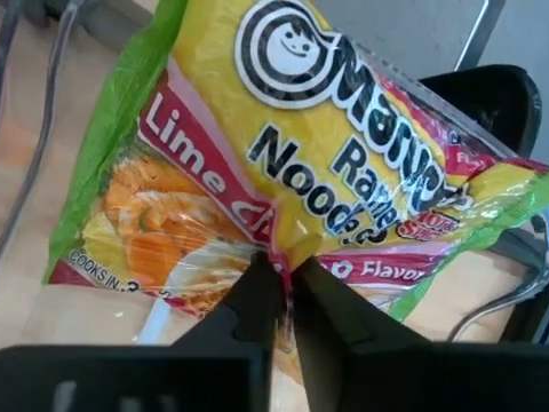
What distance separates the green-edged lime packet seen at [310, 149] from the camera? approximately 8.4 cm
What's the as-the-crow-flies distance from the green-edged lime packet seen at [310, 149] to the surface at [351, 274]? approximately 4.2 cm
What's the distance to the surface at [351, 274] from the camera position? approximately 10.7 cm
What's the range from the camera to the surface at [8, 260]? approximately 16.7 cm
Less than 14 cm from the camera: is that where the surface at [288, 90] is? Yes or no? yes
